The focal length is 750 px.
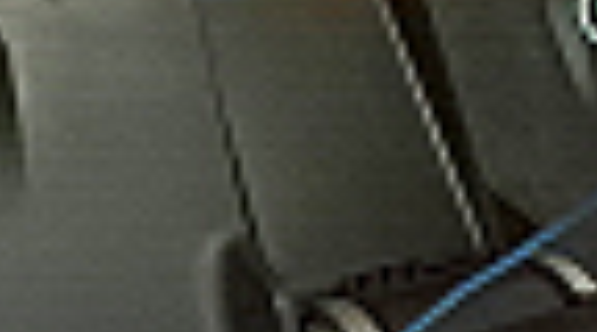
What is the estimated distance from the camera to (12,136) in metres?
0.459

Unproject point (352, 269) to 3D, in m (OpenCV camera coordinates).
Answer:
(0.039, 0.072, 0.532)

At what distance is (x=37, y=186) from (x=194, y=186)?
0.092 meters

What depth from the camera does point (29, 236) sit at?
1.476 ft

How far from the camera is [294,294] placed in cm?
47.3

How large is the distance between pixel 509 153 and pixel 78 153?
0.318m

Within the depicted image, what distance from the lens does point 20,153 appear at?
0.458 meters

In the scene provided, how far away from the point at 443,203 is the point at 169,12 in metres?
0.249

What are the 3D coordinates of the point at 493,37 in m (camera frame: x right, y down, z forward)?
(0.162, -0.107, 0.610)

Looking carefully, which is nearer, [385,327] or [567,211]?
[385,327]

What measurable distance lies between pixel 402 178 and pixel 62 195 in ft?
0.810

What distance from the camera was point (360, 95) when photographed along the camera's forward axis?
591mm

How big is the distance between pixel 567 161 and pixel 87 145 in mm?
372

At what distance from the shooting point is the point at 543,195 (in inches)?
22.82

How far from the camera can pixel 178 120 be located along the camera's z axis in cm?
49.5

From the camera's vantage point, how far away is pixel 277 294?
17.38 inches

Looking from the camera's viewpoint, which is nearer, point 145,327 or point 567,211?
point 145,327

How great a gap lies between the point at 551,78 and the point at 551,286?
0.757ft

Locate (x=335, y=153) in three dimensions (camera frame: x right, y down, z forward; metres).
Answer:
(0.029, -0.010, 0.562)

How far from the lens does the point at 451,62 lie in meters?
0.585

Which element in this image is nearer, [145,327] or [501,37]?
[145,327]
